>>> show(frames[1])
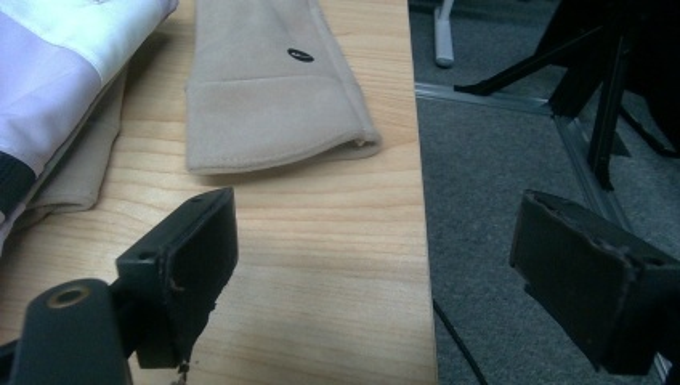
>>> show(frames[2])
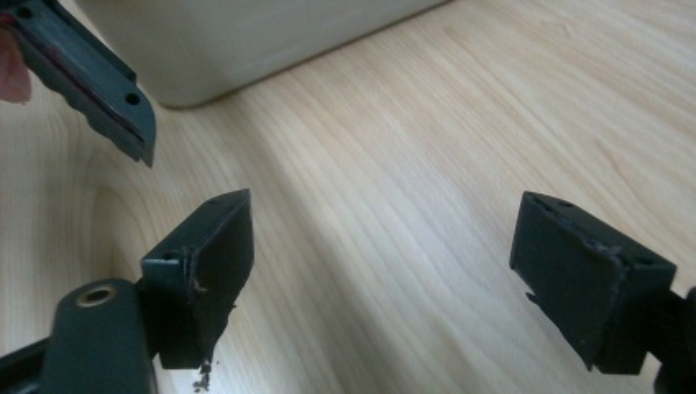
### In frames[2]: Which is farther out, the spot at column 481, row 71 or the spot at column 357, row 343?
spot at column 481, row 71

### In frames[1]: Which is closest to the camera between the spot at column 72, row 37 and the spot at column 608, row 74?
spot at column 72, row 37

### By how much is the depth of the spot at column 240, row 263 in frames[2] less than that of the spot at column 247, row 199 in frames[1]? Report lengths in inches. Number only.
2.2

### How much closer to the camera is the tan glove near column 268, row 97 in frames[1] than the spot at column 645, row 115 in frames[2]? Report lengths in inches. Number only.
0.9

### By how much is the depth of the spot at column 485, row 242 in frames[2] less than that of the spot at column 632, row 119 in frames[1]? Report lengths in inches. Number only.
38.7

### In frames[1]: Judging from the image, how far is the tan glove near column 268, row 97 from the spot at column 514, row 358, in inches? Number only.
31.3

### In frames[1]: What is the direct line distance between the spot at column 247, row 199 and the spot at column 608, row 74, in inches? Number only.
42.4

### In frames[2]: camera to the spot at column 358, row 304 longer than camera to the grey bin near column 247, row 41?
No.

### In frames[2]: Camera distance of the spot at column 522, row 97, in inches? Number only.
7.7

